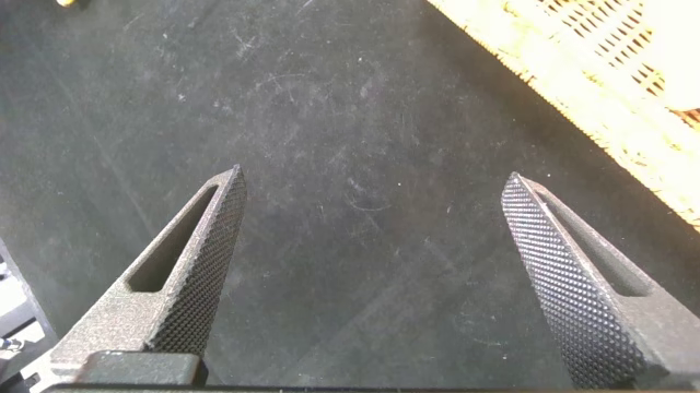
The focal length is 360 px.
camera to pixel 235,102 distance pls
Give it in centimetres. Just the number.
=> 31.3
Distance, pixel 299,359 to pixel 334,274, in centimetres? Just the number.
=> 7.3
Estimate the camera's range to pixel 462,262. Give it in centimetres. Just the number.
=> 25.6
Determine whether pixel 232,298 is positioned at a distance of less than 50 cm from the camera. True or false?
=> true
Estimate depth: pixel 299,359. Give it in centimetres. Just the number.
=> 27.8
